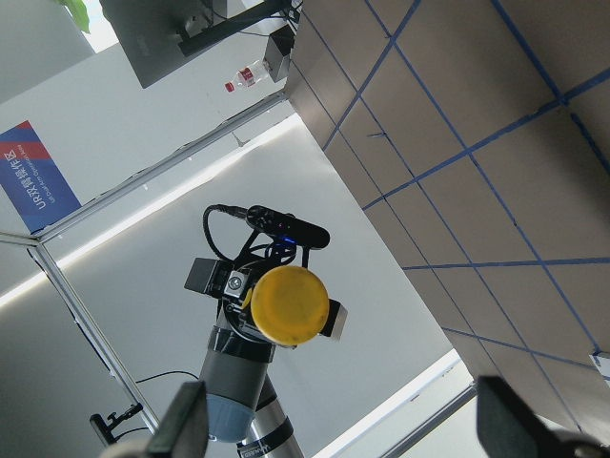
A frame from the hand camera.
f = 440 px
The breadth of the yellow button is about 41 millimeters.
